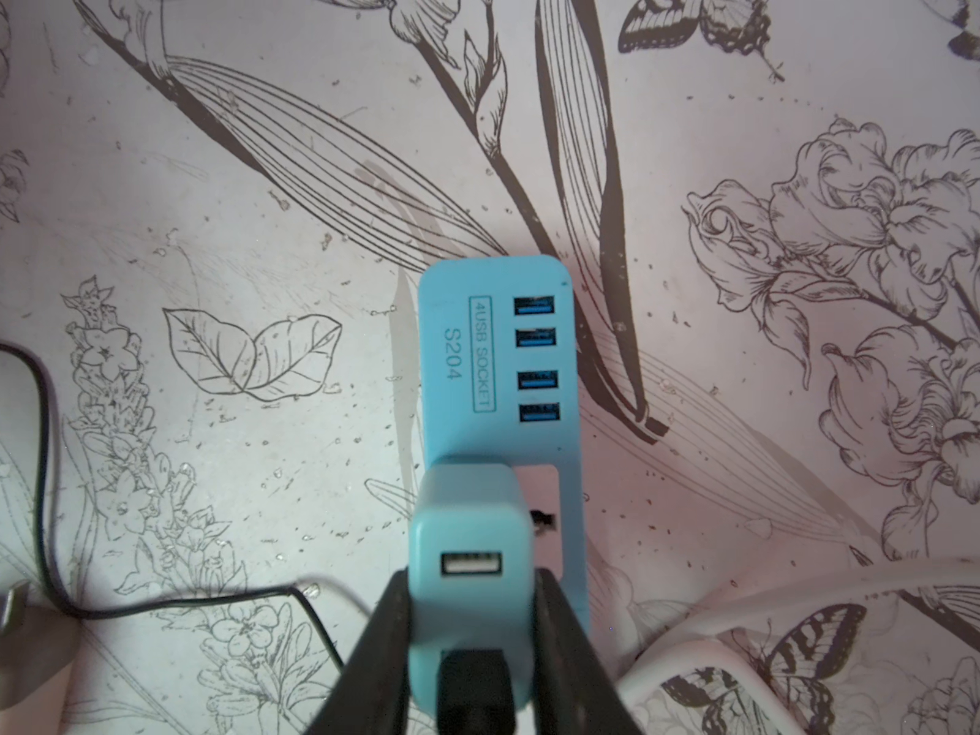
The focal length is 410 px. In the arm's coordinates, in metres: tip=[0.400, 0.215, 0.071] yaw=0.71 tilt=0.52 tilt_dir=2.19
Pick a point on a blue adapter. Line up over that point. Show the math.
Blue adapter: at (470, 528)
Where the gripper would land: (473, 596)
Offset right in the image ~ -0.002 m
Offset up in the image ~ 0.019 m
Image right, in the arm's axes = (cos(yaw), sin(yaw)) = (cos(0.71), sin(0.71)) = (0.758, 0.652)
Image up, in the arm's axes = (-sin(yaw), cos(yaw)) = (-0.652, 0.758)
Move = offset right * image right + offset up * image up = -0.002 * (0.758, 0.652) + 0.019 * (-0.652, 0.758) = (-0.014, 0.013) m
Goal = tip + move = (0.400, 0.215) + (-0.014, 0.013) = (0.386, 0.228) m
Length of the move = sqrt((-0.014)**2 + 0.013**2) = 0.019 m
Lined up to begin with (within 0.02 m)? 0.019 < 0.02, so yes
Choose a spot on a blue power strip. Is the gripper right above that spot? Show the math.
Blue power strip: at (498, 370)
Where the gripper would land: (473, 596)
Offset right in the image ~ 0.009 m
Offset up in the image ~ 0.050 m
Image right, in the arm's axes = (cos(yaw), sin(yaw)) = (cos(0.71), sin(0.71)) = (0.758, 0.652)
Image up, in the arm's axes = (-sin(yaw), cos(yaw)) = (-0.652, 0.758)
Move = offset right * image right + offset up * image up = 0.009 * (0.758, 0.652) + 0.050 * (-0.652, 0.758) = (-0.026, 0.044) m
Goal = tip + move = (0.400, 0.215) + (-0.026, 0.044) = (0.374, 0.259) m
Length of the move = sqrt((-0.026)**2 + 0.044**2) = 0.051 m
Lined up (within 0.02 m)? 0.051 >= 0.02, so no
